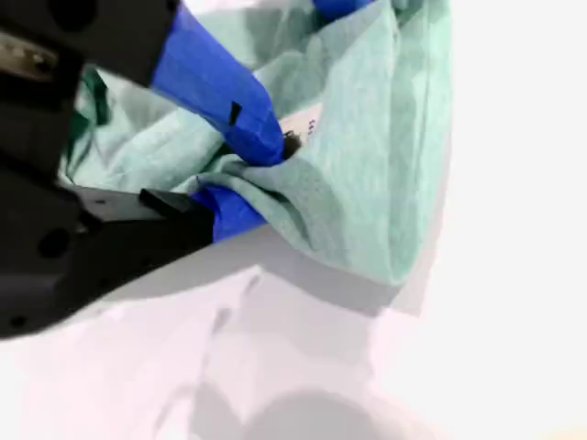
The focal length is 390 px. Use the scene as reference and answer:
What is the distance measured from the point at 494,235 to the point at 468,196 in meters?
0.015

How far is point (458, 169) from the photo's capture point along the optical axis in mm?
125

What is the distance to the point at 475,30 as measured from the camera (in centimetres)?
14.1

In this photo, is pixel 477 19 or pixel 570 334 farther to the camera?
pixel 477 19

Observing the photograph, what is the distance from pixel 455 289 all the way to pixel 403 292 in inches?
0.60

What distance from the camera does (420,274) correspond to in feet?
0.392

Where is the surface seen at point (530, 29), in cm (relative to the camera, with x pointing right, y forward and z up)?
(7.0, 13.1, 6.5)

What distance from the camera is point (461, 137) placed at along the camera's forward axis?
129 millimetres

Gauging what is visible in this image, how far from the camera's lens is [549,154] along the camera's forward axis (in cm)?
11.4

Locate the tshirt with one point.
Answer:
[367, 137]

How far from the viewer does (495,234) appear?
0.113 meters

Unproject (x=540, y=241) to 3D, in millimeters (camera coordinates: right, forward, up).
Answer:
(60, 107, -9)

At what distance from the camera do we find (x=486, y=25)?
140mm

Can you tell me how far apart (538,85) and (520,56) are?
0.014 metres

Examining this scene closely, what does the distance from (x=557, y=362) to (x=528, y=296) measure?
0.057 feet

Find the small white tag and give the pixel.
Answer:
(307, 126)

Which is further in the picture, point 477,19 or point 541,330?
point 477,19

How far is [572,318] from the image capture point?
0.099 meters
